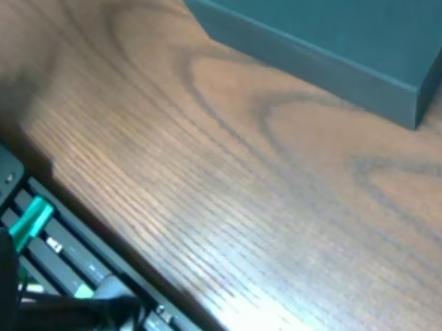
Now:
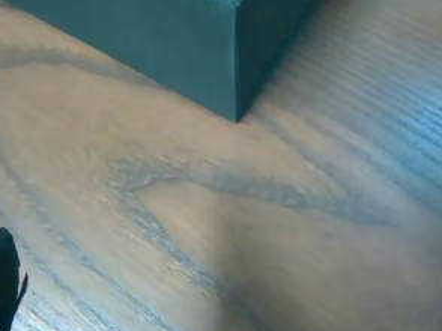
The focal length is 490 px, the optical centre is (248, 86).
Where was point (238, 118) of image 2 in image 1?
[415, 128]
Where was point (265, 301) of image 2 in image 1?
[440, 229]
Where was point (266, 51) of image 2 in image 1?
[430, 93]
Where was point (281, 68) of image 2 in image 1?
[439, 93]
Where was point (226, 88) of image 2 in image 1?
[409, 118]
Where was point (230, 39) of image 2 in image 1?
[413, 104]
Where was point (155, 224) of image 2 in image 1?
[376, 191]
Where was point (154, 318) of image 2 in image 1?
[382, 237]
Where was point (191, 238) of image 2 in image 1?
[396, 197]
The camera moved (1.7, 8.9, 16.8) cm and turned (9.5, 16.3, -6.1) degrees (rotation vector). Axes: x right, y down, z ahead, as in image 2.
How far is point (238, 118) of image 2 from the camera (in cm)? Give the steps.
In image 1: (415, 128)
Lens distortion: small
Without the rotation = (415, 128) rotated by (-9.5, -16.3, 6.1) degrees = (263, 218)
Disparity in y = 218 - 118 = 100 px
Pixels from centre = 218 - 86 = 132 px
Depth = (focal length × move down - pixels from centre × move ahead) / disparity = (490 × 8.9 - 132 × 16.8) / 100 = (4361 - 2217.6) / 100 = 2143.4 / 100 = 21.4 cm
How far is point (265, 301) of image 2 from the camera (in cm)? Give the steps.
In image 1: (440, 229)
Lens distortion: small
Without the rotation = (440, 229) rotated by (-9.5, -16.3, 6.1) degrees = (279, 323)
Disparity in y = 323 - 301 = 22 px
Pixels from centre = 323 - 86 = 237 px
Depth = (focal length × move down - pixels from centre × move ahead) / disparity = (490 × 8.9 - 237 × 16.8) / 22 = (4361 - 3981.6) / 22 = 379.4 / 22 = 17.2 cm
